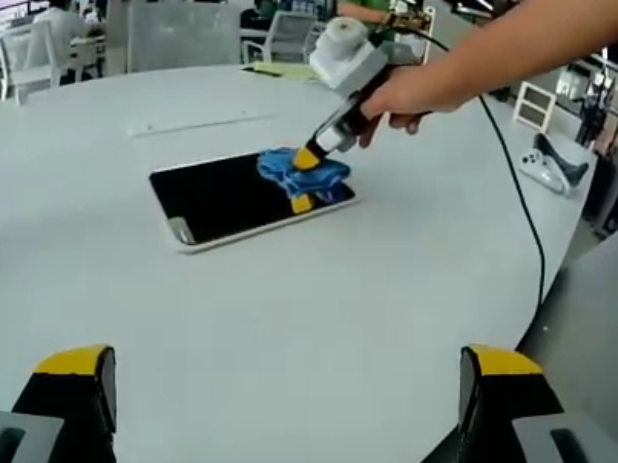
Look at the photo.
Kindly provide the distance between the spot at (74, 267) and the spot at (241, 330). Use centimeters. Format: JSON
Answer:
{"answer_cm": 18.0}
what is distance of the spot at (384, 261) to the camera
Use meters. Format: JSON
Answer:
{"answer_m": 0.340}
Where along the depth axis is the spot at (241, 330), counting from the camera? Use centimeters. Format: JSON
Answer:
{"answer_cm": 24.9}
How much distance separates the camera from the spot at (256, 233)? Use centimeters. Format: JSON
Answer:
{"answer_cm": 34.7}
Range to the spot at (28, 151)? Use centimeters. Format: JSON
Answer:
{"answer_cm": 42.6}
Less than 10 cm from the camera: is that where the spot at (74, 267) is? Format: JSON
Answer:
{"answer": false}
